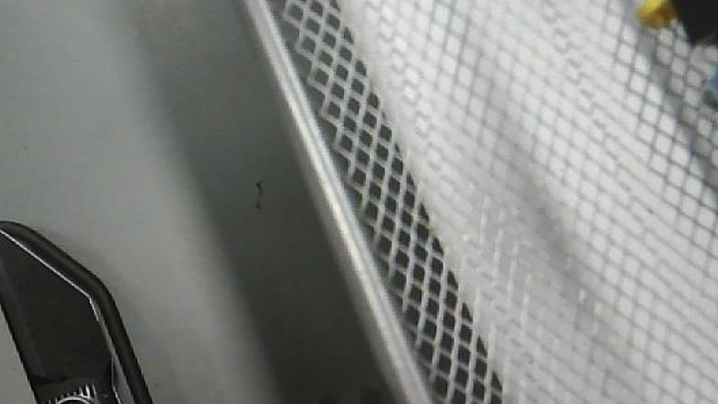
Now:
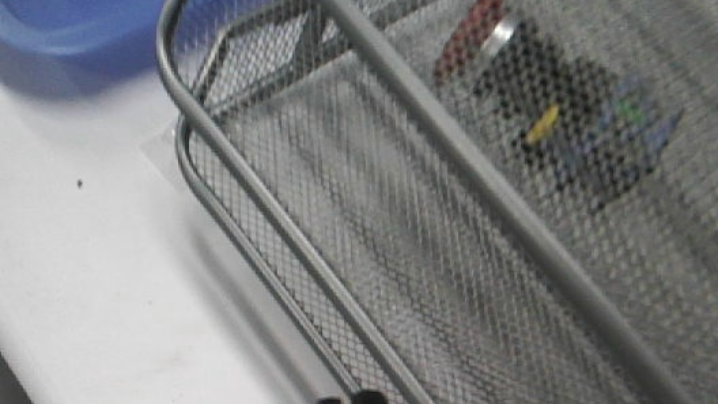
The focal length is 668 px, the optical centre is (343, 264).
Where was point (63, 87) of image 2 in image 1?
out of view
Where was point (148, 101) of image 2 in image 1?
out of view
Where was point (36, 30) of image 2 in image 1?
out of view
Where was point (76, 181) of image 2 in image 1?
out of view
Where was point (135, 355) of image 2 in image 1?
[507, 68]
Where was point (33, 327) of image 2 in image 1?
[402, 6]
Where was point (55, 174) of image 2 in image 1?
out of view
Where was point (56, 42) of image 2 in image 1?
out of view
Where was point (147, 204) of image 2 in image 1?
out of view
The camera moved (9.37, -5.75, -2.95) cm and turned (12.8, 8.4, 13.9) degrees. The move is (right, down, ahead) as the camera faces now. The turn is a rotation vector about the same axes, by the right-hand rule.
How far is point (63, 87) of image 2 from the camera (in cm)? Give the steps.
Same point in image 1: out of view, so can't triangulate
Depth ≈ 31.2 cm
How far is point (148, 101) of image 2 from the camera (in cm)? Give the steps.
Same point in image 1: out of view, so can't triangulate
Depth ≈ 32.2 cm
